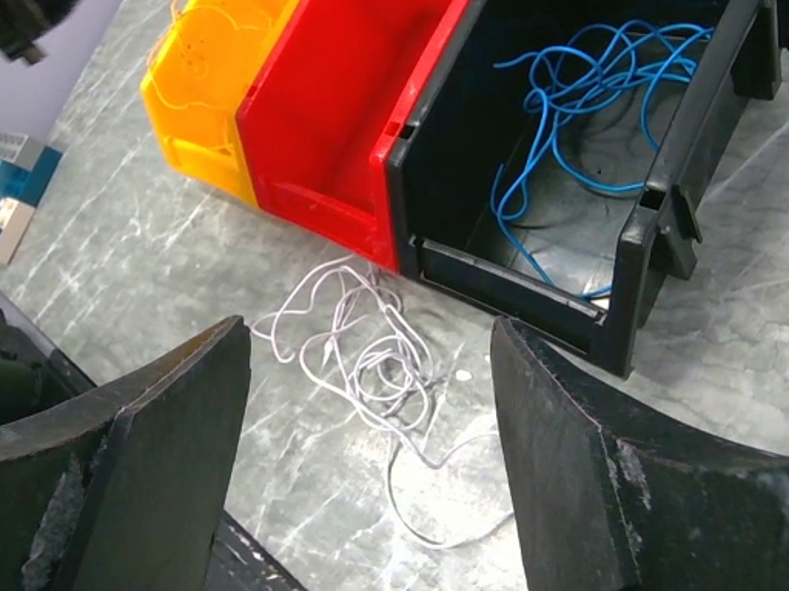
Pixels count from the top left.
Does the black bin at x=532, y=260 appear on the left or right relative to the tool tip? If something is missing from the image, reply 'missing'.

Right

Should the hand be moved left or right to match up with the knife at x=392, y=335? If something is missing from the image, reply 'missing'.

missing

